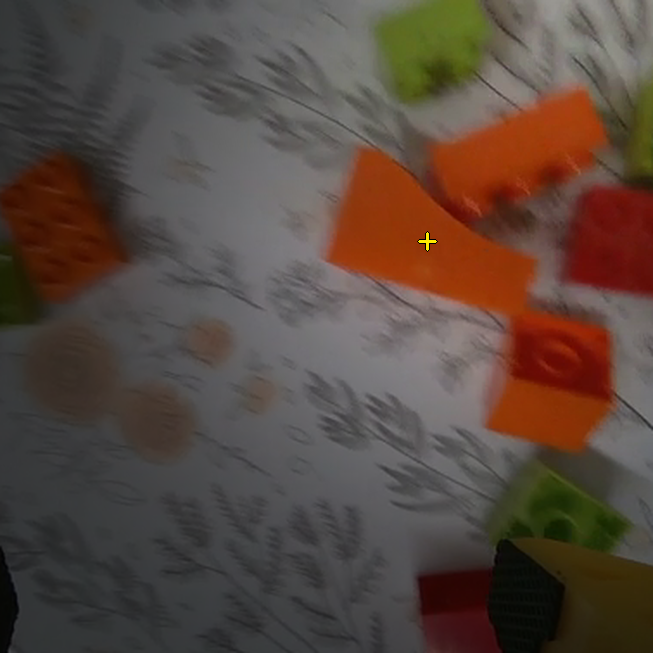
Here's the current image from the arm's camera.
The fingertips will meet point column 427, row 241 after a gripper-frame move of 0.056 m to the right, 0.005 m up and 0.129 m forward.
